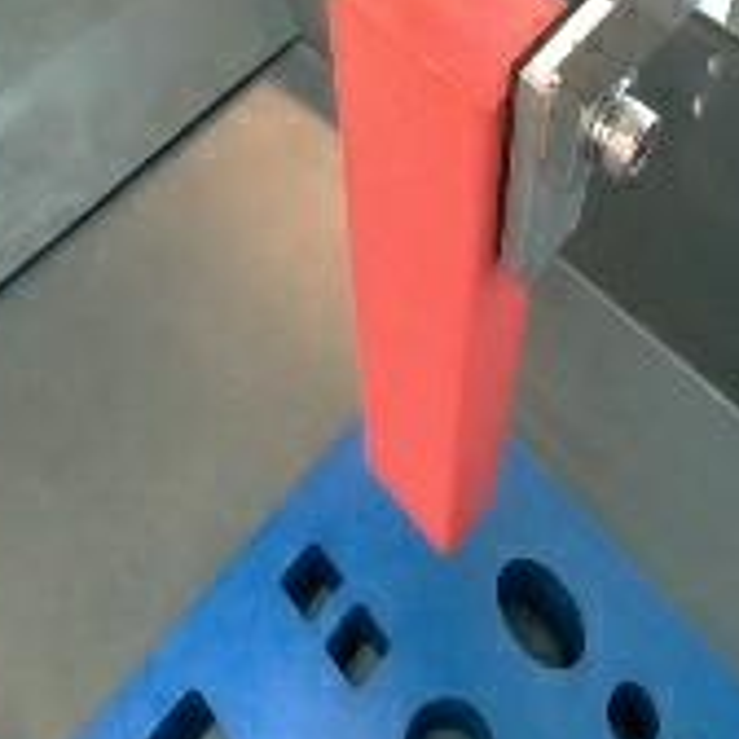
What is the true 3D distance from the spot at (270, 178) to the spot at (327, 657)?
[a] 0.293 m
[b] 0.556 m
[a] 0.293 m
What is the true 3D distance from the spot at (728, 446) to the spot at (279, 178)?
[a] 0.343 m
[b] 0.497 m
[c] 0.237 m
[a] 0.343 m
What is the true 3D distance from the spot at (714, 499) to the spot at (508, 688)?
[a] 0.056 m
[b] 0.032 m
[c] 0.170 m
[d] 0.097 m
[c] 0.170 m
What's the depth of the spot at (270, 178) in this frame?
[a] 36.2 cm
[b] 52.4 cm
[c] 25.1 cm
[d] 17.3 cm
[b] 52.4 cm
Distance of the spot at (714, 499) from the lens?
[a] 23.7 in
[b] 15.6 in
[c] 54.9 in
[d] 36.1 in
[b] 15.6 in
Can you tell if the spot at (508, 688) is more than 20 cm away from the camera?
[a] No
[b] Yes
[b] Yes
